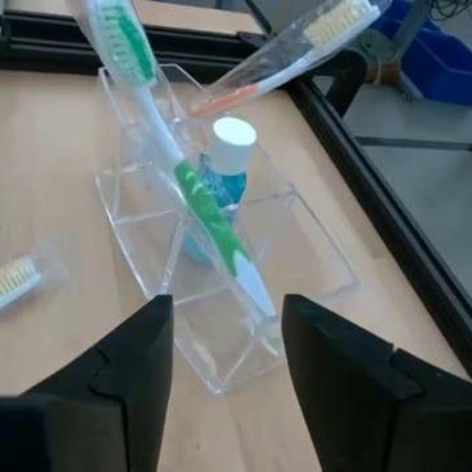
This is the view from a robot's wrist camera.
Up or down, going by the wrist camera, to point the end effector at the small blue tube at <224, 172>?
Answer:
Up.
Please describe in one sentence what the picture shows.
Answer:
Two black gripper fingers are positioned near a clear plastic holder on a wooden surface, which contains wrapped toothbrushes and a small blue tube with a white cap, while another toothbrush is partly visible at the left.
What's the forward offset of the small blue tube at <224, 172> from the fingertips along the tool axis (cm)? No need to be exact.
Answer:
Approximately 11 cm.
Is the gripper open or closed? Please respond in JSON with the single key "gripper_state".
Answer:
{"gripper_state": "open"}
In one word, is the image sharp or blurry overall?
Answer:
Blurry
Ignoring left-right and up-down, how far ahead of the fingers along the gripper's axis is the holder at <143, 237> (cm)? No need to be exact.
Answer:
Approximately 16 cm.
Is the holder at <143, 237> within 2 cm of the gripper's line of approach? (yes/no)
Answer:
No.
